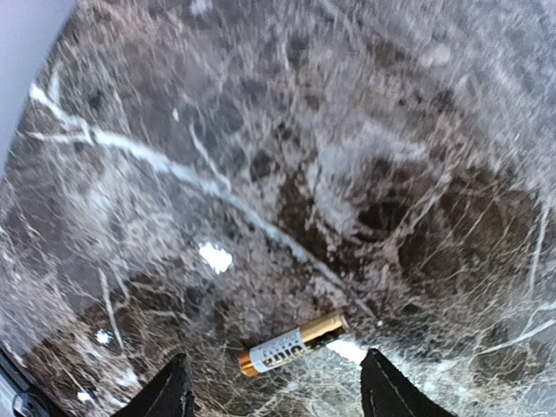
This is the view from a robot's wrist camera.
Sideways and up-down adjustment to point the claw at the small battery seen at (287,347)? Right by 0.1 inches, then up by 0.2 inches.
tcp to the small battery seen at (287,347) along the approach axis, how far 0.2 inches.
